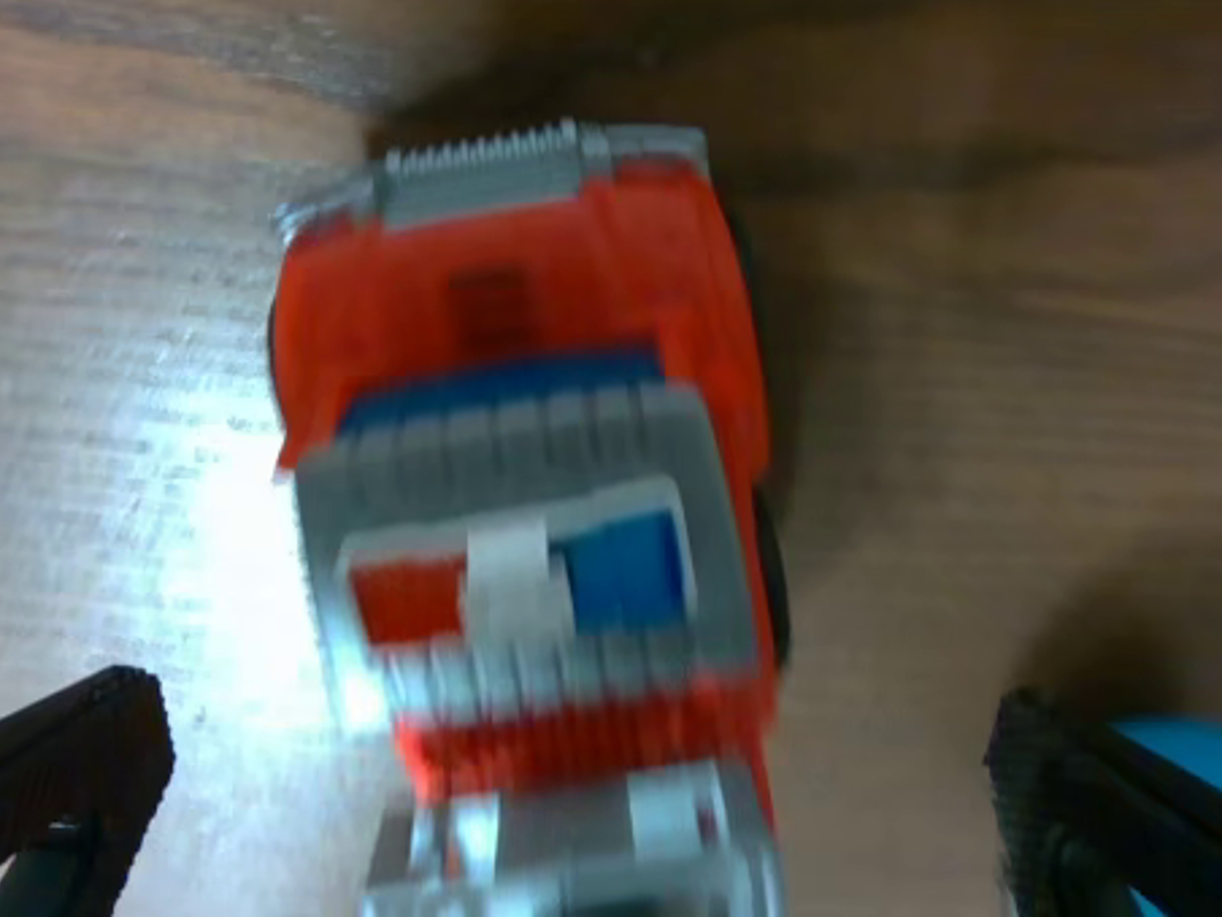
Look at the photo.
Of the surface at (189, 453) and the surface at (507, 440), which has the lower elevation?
the surface at (189, 453)
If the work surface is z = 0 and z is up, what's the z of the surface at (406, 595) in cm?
6.9 centimetres
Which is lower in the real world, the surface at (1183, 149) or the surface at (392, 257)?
the surface at (1183, 149)
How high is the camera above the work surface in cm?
13.5 centimetres
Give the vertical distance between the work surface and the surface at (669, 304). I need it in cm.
4.5 centimetres
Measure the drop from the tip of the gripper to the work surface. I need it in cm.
5.9 centimetres
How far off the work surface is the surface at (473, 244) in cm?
4.1 centimetres
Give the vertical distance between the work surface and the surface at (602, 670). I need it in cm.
6.9 centimetres
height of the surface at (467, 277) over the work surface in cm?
4.3 centimetres
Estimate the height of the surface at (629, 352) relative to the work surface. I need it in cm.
5.0 centimetres
